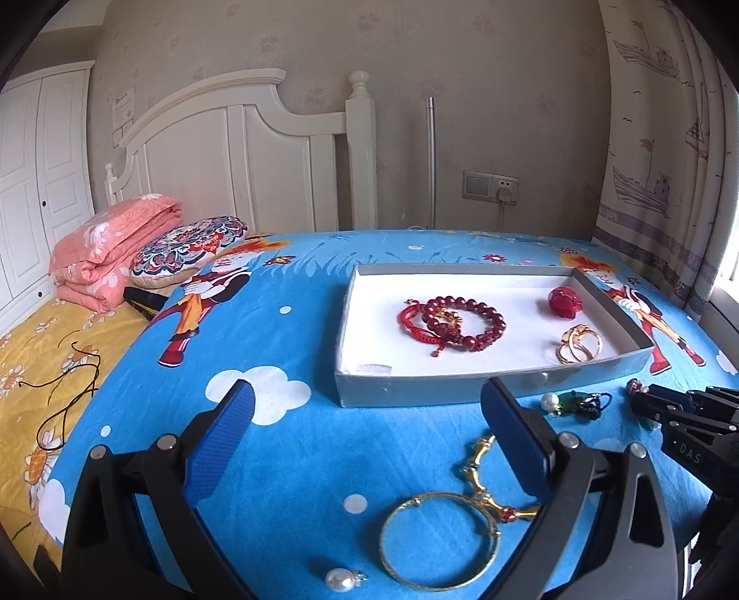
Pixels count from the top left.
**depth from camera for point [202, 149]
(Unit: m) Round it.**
Approximately 0.83 meters.

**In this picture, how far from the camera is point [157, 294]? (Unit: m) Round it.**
Approximately 0.55 meters.

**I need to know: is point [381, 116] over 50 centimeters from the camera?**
Yes.

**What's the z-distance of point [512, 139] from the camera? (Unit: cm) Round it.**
Approximately 66 centimeters.

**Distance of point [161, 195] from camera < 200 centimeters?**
Yes.

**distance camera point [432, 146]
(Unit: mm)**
Approximately 665 millimeters.

